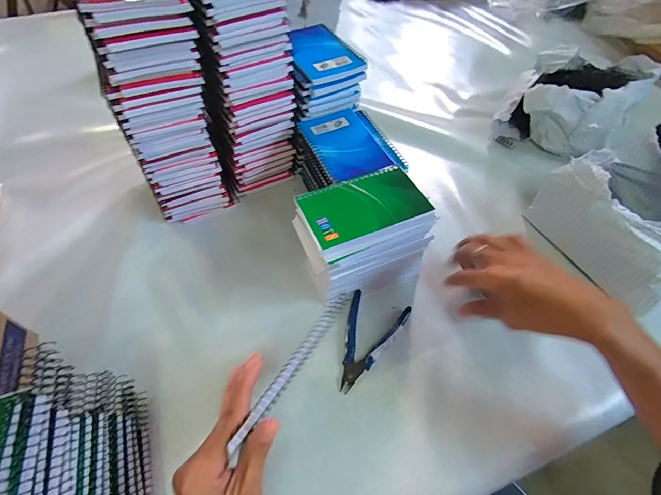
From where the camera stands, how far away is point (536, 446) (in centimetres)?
35.8

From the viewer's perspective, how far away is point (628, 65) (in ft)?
2.00

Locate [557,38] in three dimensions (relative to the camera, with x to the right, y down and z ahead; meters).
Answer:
(0.547, -0.504, 0.873)

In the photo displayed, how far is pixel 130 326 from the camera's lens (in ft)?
1.44

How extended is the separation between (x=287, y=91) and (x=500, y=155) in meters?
0.38

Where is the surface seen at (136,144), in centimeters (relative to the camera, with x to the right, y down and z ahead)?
(-22.9, -12.1, 42.7)

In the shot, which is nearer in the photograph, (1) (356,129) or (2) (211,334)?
(2) (211,334)

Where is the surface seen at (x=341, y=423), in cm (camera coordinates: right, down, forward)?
(1.1, 18.1, 37.1)

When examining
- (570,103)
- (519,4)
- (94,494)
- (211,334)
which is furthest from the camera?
(519,4)

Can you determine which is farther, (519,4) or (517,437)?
(519,4)

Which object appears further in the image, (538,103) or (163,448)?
(538,103)

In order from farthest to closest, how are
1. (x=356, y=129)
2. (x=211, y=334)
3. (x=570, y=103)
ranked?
(x=570, y=103) > (x=356, y=129) > (x=211, y=334)

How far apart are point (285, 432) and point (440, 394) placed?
0.17 meters

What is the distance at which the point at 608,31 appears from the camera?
86.8 cm

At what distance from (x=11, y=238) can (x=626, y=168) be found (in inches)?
33.84

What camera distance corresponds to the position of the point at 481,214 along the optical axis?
0.56 m

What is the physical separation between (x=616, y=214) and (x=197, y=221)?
0.54m

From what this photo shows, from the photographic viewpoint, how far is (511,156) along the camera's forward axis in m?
0.62

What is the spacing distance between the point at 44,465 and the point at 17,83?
0.83m

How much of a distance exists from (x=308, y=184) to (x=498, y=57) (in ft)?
1.83

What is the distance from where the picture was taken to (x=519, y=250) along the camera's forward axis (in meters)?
0.35

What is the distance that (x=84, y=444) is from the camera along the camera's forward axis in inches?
11.12

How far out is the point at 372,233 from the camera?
0.36 m
